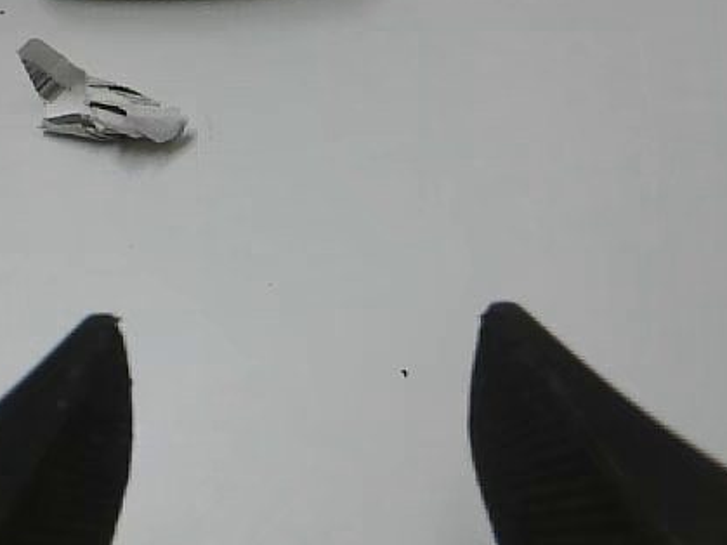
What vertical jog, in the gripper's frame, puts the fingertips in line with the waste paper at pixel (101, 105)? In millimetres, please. 68 millimetres down.
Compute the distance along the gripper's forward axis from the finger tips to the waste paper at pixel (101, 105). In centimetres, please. 32.3 centimetres.
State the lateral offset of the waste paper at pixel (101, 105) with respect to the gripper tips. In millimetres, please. 98 millimetres to the left.
